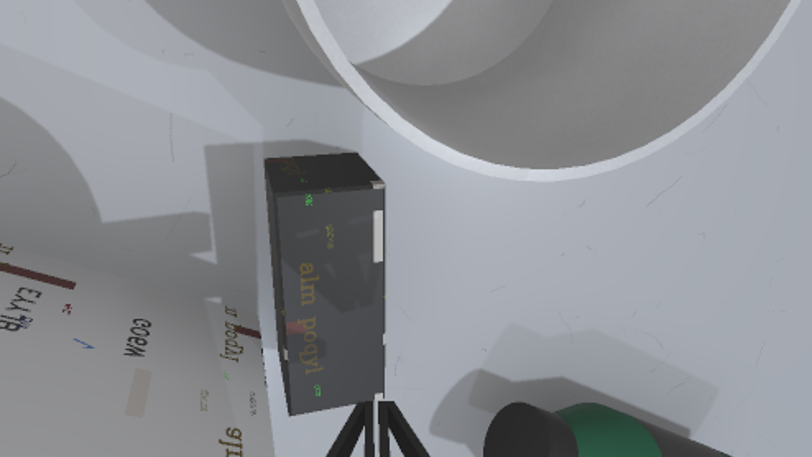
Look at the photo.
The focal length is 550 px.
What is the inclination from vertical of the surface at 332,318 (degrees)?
around 90 degrees

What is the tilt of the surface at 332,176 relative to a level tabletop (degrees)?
around 90 degrees

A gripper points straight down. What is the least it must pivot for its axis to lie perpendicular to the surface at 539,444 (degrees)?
around 90 degrees

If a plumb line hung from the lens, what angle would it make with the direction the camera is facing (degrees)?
around 29 degrees

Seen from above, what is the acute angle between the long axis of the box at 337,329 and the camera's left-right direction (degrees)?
around 89 degrees

